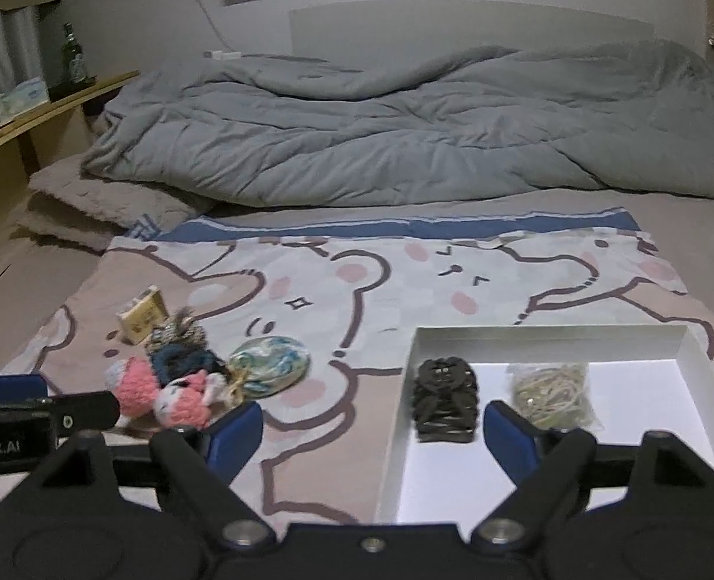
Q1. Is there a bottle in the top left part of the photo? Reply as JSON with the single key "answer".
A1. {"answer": "yes"}

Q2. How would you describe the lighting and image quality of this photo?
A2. The indoor lighting is rather dim, and the image is slightly soft and grainy.

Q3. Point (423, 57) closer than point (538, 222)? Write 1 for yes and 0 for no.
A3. 0

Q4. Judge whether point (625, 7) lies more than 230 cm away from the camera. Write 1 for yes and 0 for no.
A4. 0

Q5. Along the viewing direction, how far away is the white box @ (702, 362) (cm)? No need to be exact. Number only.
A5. 34

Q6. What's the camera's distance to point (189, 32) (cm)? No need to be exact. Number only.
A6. 116

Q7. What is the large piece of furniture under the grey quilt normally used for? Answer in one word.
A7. Sleeping

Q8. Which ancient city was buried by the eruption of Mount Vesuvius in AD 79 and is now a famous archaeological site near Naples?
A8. Pompeii

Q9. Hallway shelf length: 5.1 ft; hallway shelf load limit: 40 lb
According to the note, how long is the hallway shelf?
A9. 5.1 ft

